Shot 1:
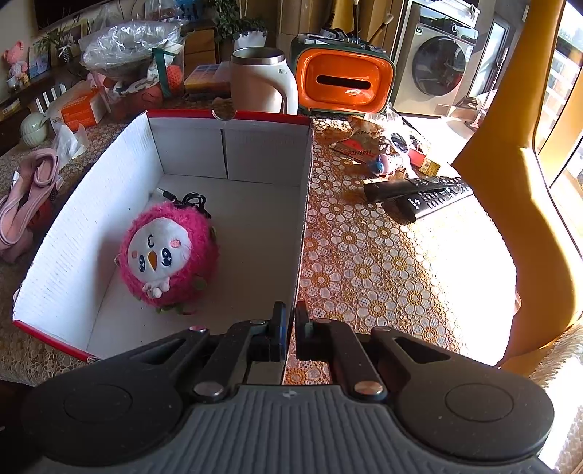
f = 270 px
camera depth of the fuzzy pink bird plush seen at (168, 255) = 20.4 centimetres
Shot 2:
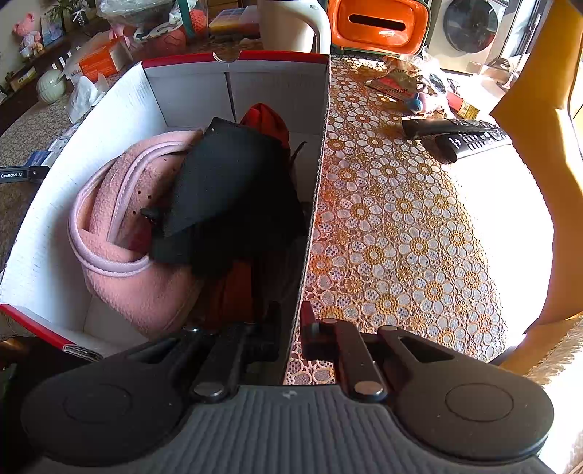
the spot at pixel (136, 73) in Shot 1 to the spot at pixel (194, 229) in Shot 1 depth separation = 17.4 centimetres
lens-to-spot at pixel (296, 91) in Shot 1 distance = 37.2 centimetres
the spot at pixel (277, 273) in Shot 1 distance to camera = 28.2 centimetres
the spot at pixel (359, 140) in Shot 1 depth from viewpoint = 40.7 centimetres
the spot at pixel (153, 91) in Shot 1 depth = 43.6 centimetres
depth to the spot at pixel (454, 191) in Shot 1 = 36.7 centimetres
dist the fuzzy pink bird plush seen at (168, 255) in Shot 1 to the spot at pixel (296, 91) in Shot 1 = 31.2 centimetres
